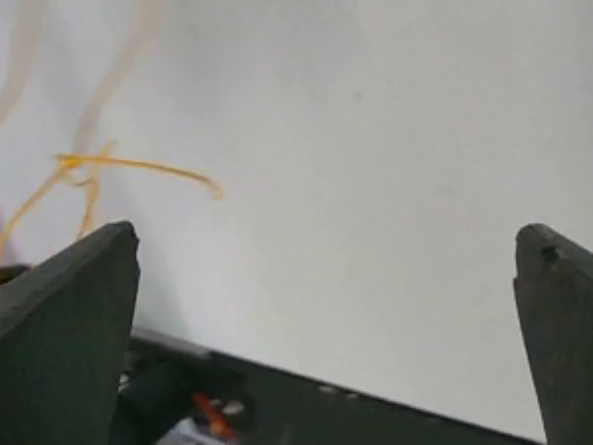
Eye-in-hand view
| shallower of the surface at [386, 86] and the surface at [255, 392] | the surface at [386, 86] |
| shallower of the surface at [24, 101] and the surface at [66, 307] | the surface at [66, 307] |
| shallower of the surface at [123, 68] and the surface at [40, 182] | the surface at [123, 68] |
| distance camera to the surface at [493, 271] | 0.479 m |
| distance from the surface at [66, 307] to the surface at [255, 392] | 0.635 m |
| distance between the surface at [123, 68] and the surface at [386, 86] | 0.259 m |
